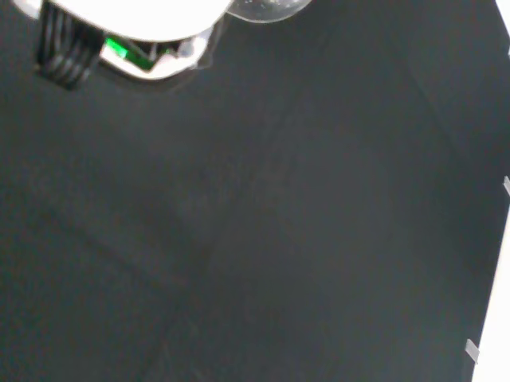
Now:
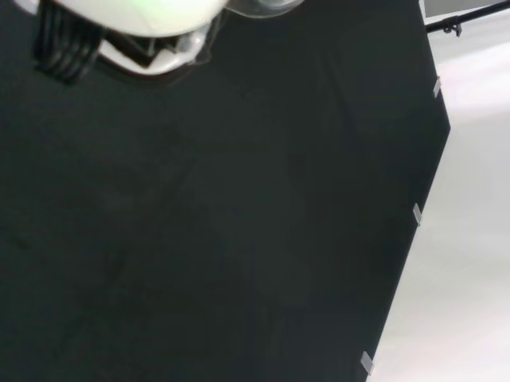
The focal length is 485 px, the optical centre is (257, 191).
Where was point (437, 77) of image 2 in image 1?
[509, 38]
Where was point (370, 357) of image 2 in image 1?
[476, 345]
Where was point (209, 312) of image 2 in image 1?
[297, 307]
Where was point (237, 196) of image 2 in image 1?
[310, 186]
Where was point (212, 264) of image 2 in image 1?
[293, 258]
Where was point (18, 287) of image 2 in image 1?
[109, 294]
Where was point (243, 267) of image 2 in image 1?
[325, 258]
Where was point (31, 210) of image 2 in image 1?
[112, 218]
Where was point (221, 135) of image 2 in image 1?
[286, 126]
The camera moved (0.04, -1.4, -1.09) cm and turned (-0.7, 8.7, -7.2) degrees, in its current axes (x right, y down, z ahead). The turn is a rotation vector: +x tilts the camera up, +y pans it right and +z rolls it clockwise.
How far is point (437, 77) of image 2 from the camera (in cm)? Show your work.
Match in image 1: (509, 38)
Lens distortion: small
Without the rotation = (509, 38) rotated by (0.7, -8.7, 7.2) degrees = (439, 68)
Parallax in y = 68 − 77 = -9 px, too small to triangulate
Estimated depth ≈ 96.8 cm
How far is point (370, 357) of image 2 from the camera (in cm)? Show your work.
Match in image 1: (476, 345)
Lens distortion: small
Without the rotation = (476, 345) rotated by (0.7, -8.7, 7.2) degrees = (373, 351)
Parallax in y = 351 − 357 = -6 px, too small to triangulate
Estimated depth ≈ 75.8 cm
